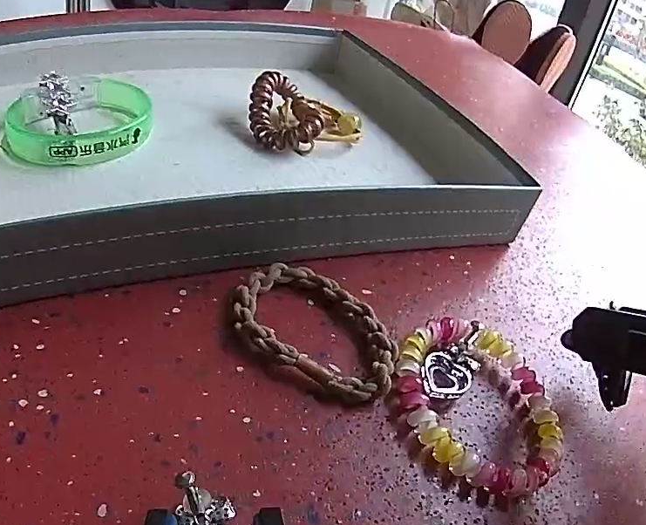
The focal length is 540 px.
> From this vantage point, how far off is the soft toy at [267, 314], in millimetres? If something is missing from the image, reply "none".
none
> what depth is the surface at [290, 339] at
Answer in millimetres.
181mm
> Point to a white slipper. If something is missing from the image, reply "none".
none
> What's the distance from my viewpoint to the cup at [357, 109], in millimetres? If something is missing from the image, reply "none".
none
